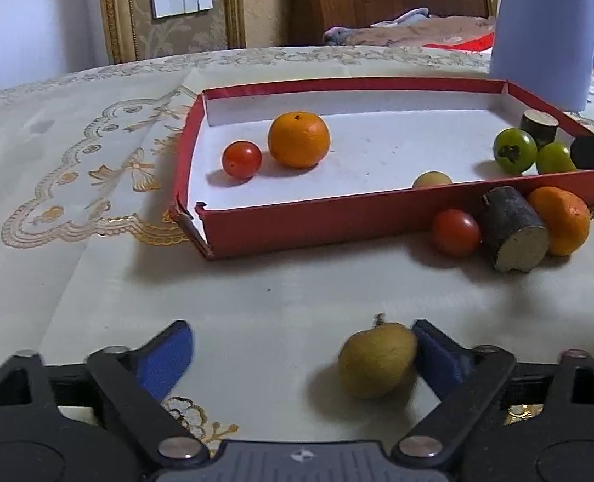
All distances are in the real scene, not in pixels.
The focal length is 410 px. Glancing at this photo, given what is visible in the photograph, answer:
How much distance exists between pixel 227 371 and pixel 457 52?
705 millimetres

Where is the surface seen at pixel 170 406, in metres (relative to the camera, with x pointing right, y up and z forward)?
(-0.047, -0.062, 0.140)

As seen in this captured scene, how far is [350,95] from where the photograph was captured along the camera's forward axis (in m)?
0.357

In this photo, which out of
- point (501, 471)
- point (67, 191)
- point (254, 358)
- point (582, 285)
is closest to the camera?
point (501, 471)

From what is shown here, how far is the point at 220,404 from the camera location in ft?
0.468

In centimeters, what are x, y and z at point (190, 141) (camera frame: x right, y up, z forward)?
(-7.4, 6.8, 27.0)

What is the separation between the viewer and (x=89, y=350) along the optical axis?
158 millimetres

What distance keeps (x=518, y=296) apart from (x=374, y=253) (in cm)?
7.8

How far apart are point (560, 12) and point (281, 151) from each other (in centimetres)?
40.7

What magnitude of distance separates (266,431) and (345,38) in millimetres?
1229

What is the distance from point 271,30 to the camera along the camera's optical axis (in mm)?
1172

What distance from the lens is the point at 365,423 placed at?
0.444ft

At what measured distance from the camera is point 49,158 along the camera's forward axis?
12.62 inches

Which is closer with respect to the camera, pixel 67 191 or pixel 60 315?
pixel 60 315

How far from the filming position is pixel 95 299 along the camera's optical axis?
18.4cm

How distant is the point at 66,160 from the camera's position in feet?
1.033

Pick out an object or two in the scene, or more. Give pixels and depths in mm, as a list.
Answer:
- orange (298, 138): 267 mm
- yellowish pear-like fruit (378, 367): 132 mm
- tomato (241, 159): 261 mm
- red tray (305, 229): 202 mm

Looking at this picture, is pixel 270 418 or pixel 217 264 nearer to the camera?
pixel 270 418
